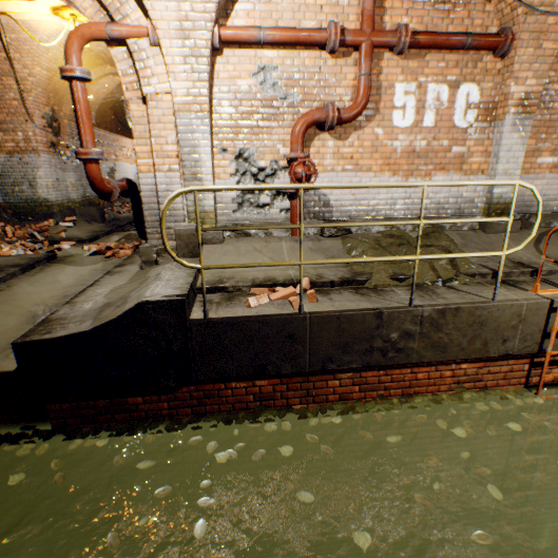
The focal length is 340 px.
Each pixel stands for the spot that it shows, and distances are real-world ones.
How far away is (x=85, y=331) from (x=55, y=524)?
9.77 feet

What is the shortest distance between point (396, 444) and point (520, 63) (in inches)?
226

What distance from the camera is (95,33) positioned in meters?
4.40

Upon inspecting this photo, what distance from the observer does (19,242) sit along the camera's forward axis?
28.1ft

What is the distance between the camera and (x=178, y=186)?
5121mm

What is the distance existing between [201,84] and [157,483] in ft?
17.0

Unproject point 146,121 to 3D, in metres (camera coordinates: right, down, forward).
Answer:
(-1.94, -2.29, 4.97)

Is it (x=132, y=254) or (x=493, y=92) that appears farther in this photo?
(x=132, y=254)

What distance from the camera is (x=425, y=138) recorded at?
215 inches

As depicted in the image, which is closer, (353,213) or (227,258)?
(227,258)

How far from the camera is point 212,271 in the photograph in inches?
185

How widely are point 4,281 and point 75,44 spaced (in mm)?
3789

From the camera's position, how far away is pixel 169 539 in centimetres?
431

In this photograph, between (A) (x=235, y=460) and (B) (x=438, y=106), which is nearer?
(A) (x=235, y=460)

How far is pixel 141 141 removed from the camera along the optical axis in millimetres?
5034

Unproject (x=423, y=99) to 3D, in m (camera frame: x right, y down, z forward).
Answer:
(2.24, -2.77, 5.30)

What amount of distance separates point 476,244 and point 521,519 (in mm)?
4250

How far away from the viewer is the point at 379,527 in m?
4.71

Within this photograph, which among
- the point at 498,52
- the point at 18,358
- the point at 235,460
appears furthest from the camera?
the point at 498,52

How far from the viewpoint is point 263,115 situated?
5.08 meters

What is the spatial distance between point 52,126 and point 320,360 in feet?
35.4

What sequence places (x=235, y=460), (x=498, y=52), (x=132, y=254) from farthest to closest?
(x=132, y=254) > (x=498, y=52) > (x=235, y=460)

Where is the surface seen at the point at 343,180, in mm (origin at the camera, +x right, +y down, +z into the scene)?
(1041, -1582, 5501)
